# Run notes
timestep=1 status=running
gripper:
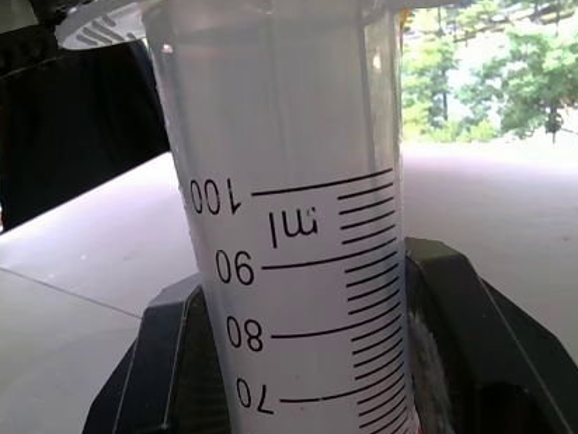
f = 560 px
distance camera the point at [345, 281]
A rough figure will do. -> 78mm
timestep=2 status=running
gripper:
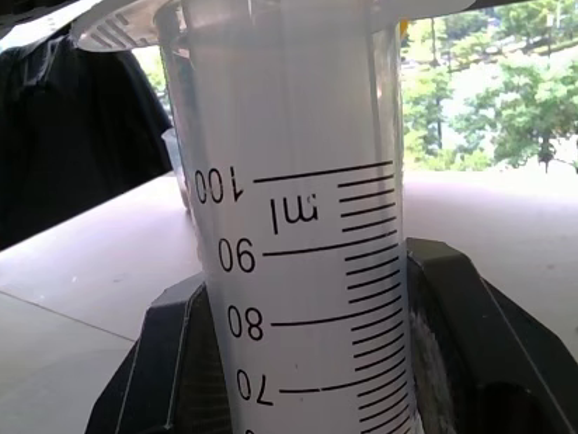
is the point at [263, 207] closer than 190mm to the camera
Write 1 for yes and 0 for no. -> 1
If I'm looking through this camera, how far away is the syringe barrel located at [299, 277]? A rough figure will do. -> 78mm
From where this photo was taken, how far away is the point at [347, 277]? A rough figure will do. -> 79mm
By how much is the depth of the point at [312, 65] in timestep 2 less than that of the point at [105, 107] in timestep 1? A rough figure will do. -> 859mm
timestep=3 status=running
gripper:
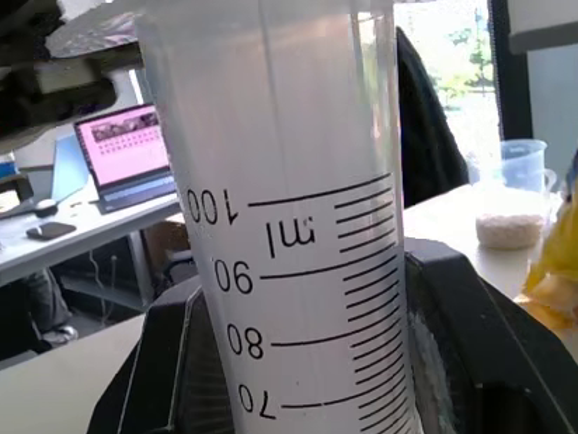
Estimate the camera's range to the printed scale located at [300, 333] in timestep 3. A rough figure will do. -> 77mm
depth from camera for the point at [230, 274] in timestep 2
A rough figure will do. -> 81mm
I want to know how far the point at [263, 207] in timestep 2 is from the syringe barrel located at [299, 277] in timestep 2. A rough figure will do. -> 11mm
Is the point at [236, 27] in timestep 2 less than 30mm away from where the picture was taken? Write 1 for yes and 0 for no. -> 0
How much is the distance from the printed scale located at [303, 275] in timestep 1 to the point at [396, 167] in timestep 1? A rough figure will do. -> 21mm
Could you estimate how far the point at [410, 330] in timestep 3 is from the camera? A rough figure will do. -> 87mm
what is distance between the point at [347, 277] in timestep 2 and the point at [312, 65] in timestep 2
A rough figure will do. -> 29mm
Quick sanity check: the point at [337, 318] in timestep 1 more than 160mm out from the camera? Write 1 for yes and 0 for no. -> 0
